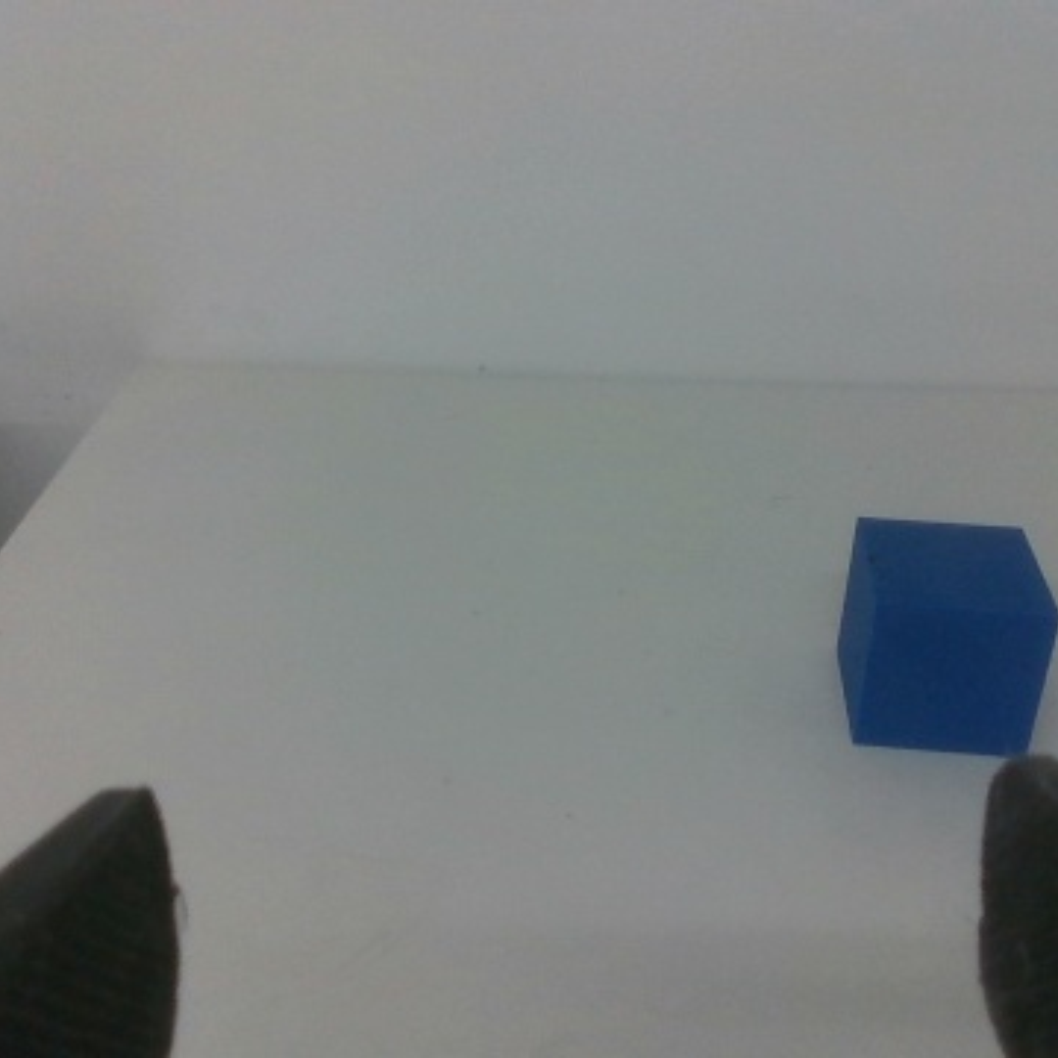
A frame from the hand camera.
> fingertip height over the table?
I'd estimate 16.5 centimetres.
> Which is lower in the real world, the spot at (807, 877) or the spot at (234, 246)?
It's the spot at (807, 877).
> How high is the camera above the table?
It's 25.1 centimetres up.
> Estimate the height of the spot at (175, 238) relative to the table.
It's 6.4 centimetres up.
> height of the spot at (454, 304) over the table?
It's 3.7 centimetres up.
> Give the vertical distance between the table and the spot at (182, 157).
Its height is 10.0 centimetres.
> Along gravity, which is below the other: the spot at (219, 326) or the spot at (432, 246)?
It's the spot at (219, 326).
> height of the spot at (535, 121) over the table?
Its height is 12.0 centimetres.
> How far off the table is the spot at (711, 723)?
It's 0.0 centimetres up.
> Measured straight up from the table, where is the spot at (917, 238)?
It's 7.2 centimetres up.
